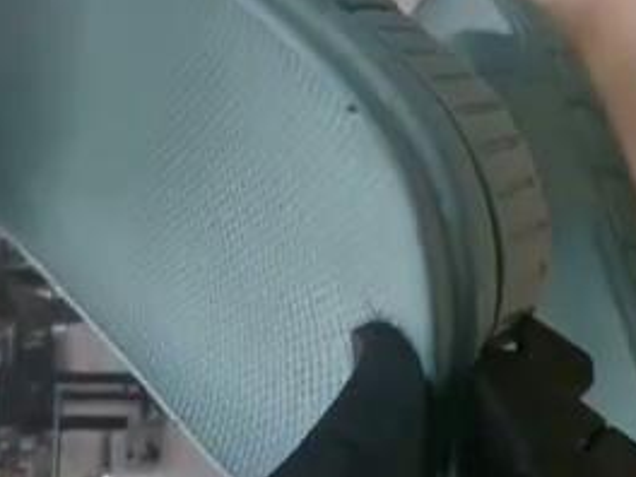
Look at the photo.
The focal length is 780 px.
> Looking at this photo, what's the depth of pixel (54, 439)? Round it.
Estimated at 402 cm.
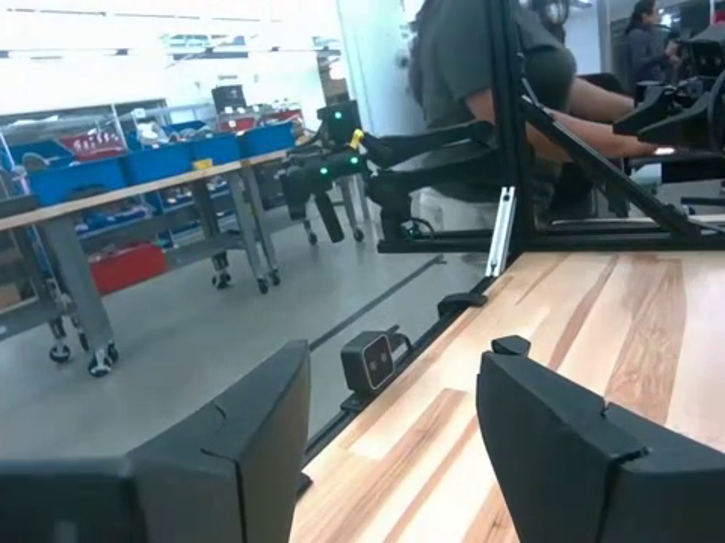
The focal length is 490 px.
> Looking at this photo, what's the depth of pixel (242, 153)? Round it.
Estimated at 294 cm.
